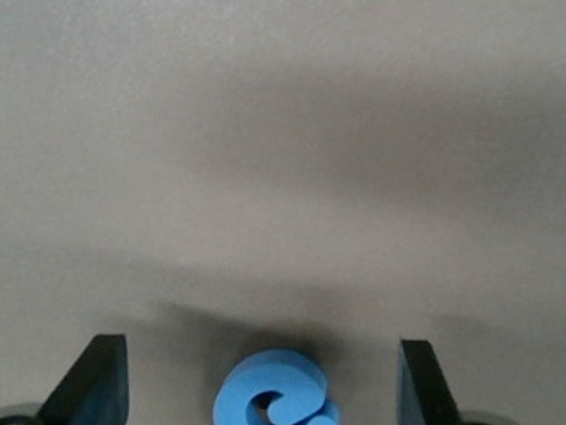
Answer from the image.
EE-frame delta to the round blue letter located at (276,413) ... 0.003 m to the right / 0.012 m down / 0.010 m forward.
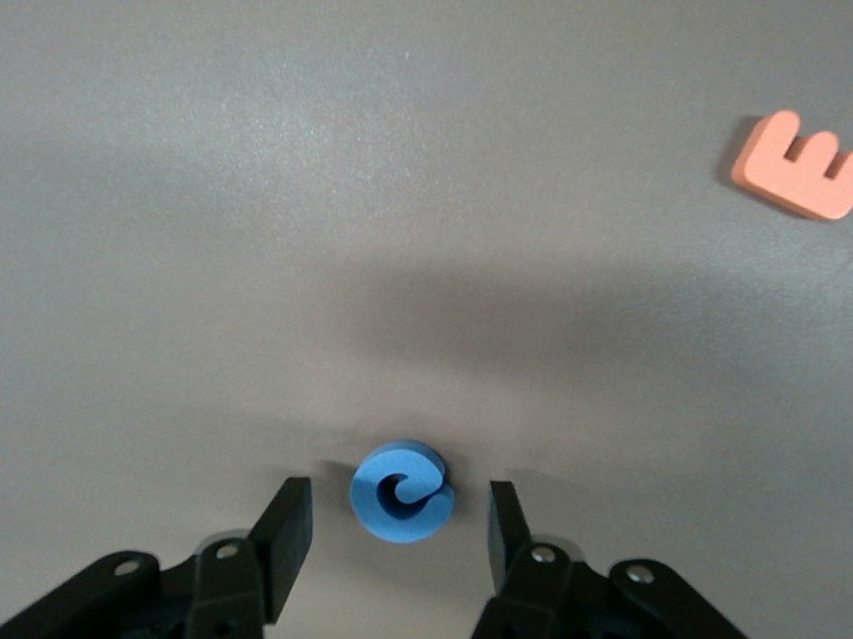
EE-frame delta to the blue curled letter located at (399,491) ... 0.000 m to the right / 0.010 m up / 0.000 m back.
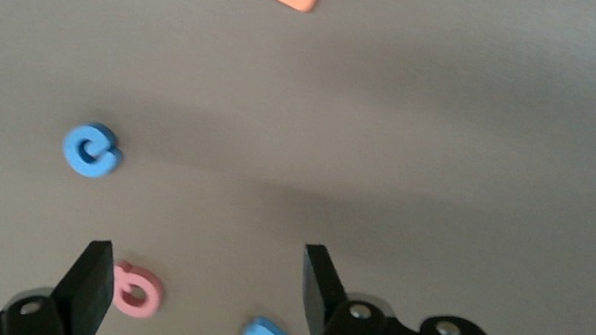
EE-frame delta to the pink letter located at (138,290) ... 0.053 m to the left / 0.069 m down / 0.120 m forward.
